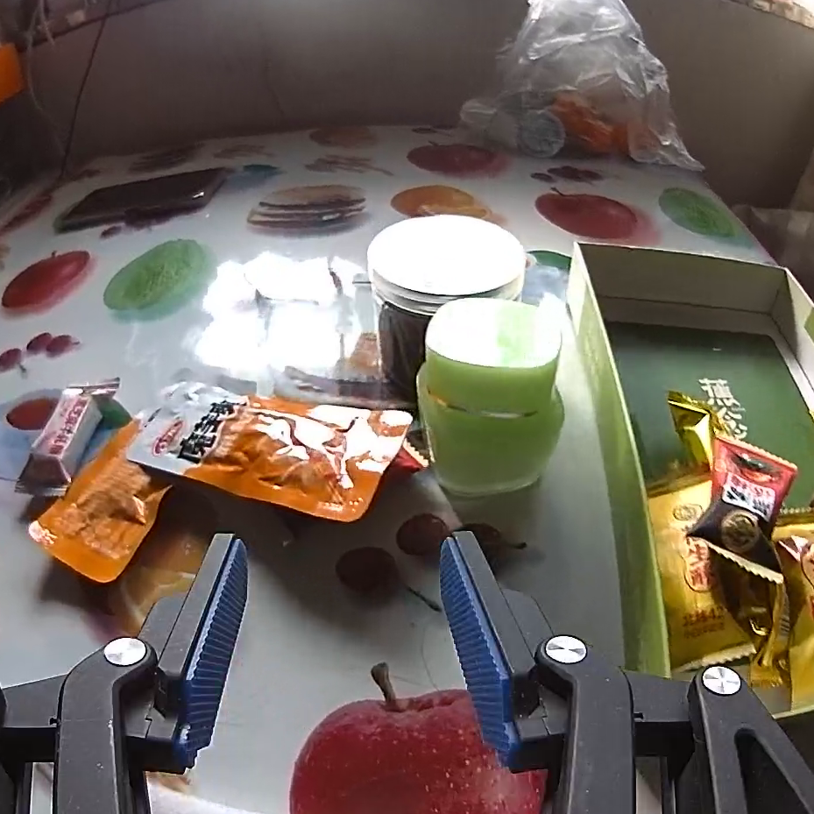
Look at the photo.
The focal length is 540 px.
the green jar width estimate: 50 millimeters
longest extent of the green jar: 74 millimeters
